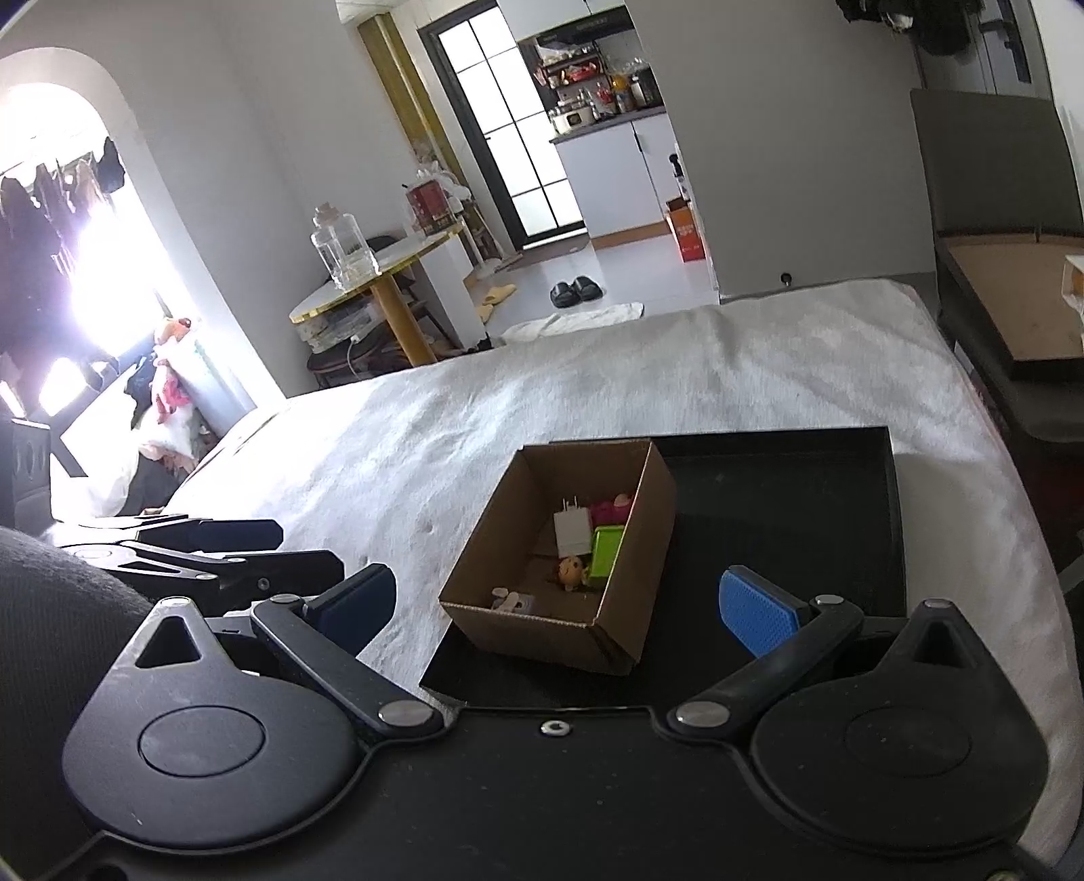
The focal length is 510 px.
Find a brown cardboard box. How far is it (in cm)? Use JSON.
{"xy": [589, 631], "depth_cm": 32.3}
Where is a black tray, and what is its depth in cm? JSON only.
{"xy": [803, 509], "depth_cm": 42.3}
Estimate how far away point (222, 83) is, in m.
1.281
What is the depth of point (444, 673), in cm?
41.5
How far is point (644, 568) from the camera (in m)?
0.387
